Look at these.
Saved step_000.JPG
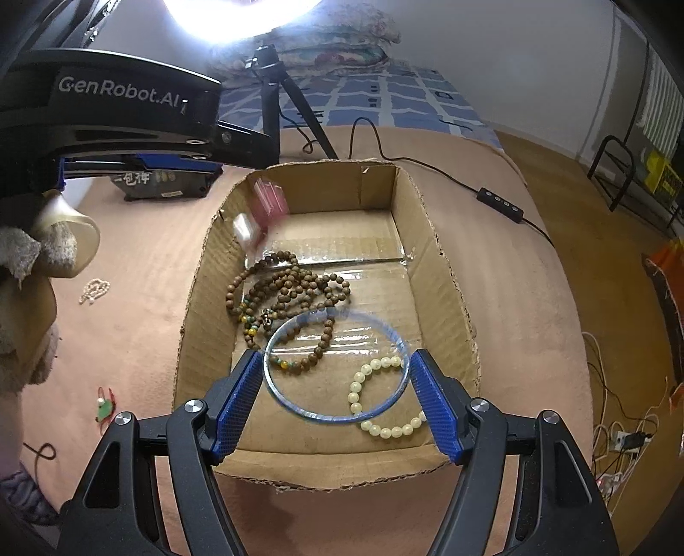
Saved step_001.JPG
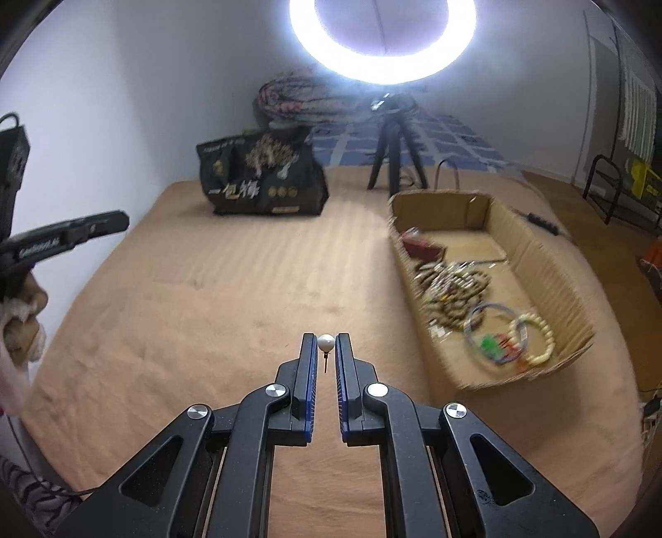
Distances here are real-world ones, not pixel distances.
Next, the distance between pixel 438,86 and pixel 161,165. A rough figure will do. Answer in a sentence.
The vector from pixel 438,86 to pixel 161,165 has a length of 150 cm.
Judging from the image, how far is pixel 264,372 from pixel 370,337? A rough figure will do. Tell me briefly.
As the crow flies, pixel 264,372 to pixel 370,337 is 11 cm.
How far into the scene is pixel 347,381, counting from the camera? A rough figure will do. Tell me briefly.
The camera is separated from pixel 347,381 by 9 cm.
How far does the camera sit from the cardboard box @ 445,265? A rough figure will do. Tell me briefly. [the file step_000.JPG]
The cardboard box @ 445,265 is at a depth of 17 cm.
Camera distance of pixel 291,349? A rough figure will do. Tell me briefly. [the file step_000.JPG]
Pixel 291,349 has a depth from the camera of 20 cm.
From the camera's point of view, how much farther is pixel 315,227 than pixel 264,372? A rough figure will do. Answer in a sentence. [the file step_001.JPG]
With pixel 264,372 set to zero depth, pixel 315,227 sits at 16 cm.
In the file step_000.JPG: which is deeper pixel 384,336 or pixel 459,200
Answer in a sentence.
Of pixel 384,336 and pixel 459,200, the one with the larger depth is pixel 459,200.
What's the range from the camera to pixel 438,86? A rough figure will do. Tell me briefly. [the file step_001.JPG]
The photo places pixel 438,86 at a depth of 110 cm.
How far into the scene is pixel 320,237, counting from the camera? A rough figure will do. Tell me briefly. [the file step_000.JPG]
The camera sees pixel 320,237 at a depth of 26 cm.
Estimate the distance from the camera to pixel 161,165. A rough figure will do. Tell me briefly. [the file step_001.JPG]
Measured from the camera, pixel 161,165 is 57 cm away.
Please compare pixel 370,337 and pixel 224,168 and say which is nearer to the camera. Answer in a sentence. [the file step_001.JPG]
Comparing pixel 370,337 with pixel 224,168, the nearer to the camera is pixel 370,337.
